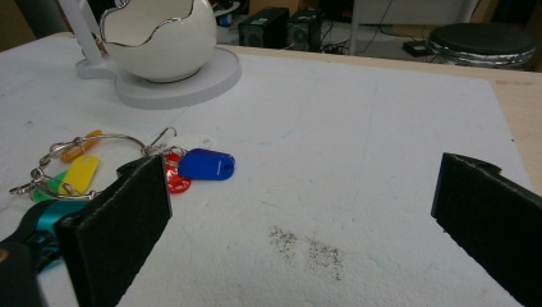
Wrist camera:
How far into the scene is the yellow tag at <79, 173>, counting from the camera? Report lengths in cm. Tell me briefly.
The distance between the lens and the yellow tag at <79, 173> is 23.5 centimetres.
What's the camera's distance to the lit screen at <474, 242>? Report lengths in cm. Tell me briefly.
There isn't a lit screen in this view.
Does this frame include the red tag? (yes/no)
Yes
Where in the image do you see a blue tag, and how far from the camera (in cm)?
<207, 165>, 23.0 centimetres
